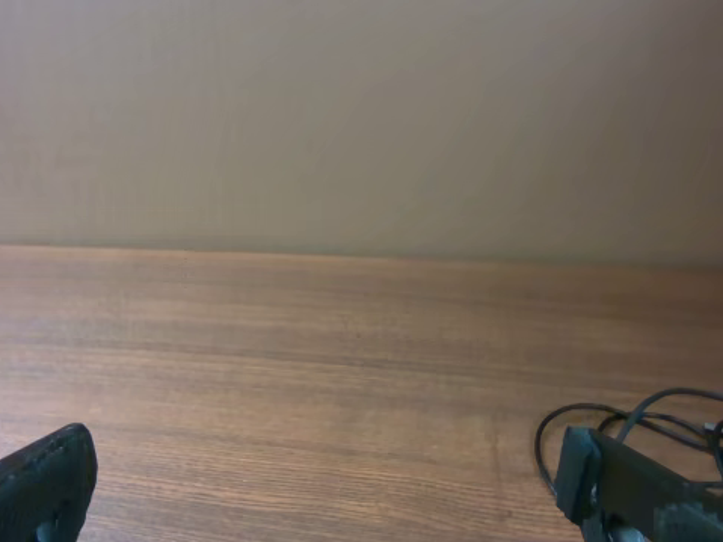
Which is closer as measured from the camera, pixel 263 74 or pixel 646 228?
pixel 263 74

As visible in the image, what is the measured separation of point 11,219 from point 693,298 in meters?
0.867

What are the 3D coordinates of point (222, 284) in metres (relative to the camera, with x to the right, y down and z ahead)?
(-0.162, 0.016, 0.561)

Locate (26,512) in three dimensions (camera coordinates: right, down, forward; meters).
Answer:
(-0.051, 0.037, 0.071)

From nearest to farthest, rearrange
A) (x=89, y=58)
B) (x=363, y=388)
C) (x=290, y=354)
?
(x=363, y=388) → (x=290, y=354) → (x=89, y=58)

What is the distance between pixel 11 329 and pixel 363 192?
412mm

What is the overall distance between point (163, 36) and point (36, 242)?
1.161 feet

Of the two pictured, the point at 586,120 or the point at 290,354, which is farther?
the point at 586,120

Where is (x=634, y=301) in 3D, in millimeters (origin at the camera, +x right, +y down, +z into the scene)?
(292, 32, 539)

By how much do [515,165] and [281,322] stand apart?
0.331 meters

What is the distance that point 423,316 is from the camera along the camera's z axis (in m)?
0.503

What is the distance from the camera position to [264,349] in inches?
17.55

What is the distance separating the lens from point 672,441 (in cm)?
35.4

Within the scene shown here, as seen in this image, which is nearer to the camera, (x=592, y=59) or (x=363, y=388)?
(x=363, y=388)

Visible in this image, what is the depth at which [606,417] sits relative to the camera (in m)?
0.375

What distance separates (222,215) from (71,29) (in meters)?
0.274

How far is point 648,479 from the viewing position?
75 millimetres

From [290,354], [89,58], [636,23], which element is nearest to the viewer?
[290,354]

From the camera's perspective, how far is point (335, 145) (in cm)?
59.1

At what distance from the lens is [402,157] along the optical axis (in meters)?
0.593

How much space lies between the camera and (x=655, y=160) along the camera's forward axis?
577 mm

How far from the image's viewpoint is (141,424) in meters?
0.356

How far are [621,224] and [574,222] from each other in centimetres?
5.5
